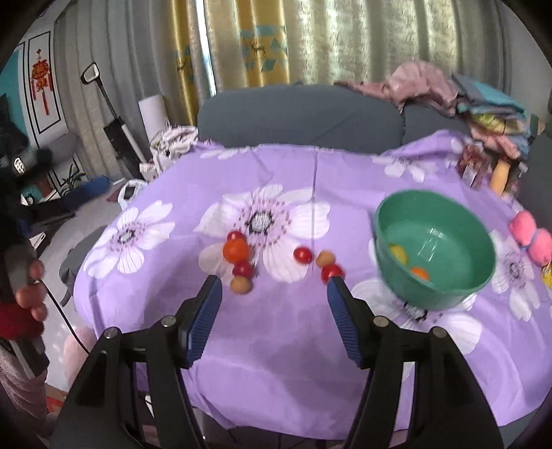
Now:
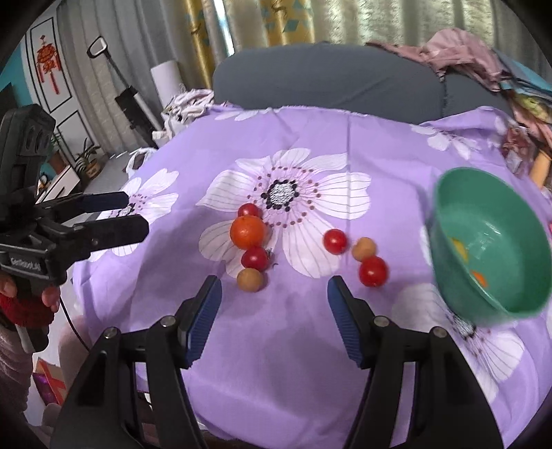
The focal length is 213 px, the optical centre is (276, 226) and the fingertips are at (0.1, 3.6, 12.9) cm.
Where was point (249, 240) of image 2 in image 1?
[237, 256]
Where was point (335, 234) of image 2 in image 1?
[303, 250]
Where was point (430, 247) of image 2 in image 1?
[376, 254]
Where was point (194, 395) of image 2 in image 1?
[200, 375]
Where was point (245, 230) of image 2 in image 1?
[234, 249]
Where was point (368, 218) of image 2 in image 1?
[328, 236]
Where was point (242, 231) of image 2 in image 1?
[231, 250]
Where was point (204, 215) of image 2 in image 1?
[200, 240]
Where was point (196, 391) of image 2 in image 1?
[202, 369]
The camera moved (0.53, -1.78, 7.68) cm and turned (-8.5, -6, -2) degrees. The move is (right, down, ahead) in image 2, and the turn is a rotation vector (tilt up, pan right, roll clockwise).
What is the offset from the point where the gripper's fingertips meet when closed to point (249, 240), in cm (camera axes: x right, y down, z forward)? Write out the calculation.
In image 1: (237, 256)
Lens distortion: too large to triangulate
Depth ≈ 22.9 cm
Right of the camera = (x - centre x) · depth / focal length = (249 - 276) · 22.9 / 213 = -2.9 cm
Down from the camera = (y - centre y) · depth / focal length = (240 - 226) · 22.9 / 213 = 1.5 cm
From the fingertips = (right, down, depth) - fingertips = (-2.9, 1.5, 22.9) - (0.1, 3.6, 12.9) = (-3.0, -2.1, 10.0) cm
If I closed now, would that point be between the fingertips? no
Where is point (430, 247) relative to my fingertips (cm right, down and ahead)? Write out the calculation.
In image 1: (376, 254)
Lens distortion: too large to triangulate
Depth ≈ 17.7 cm
Right of the camera ≈ 15.9 cm
Down from the camera ≈ 2.2 cm
From the fingertips = (right, down, depth) - fingertips = (15.9, 2.2, 17.7) - (0.1, 3.6, 12.9) = (15.8, -1.4, 4.8) cm
If I closed now, would that point be between the fingertips? no
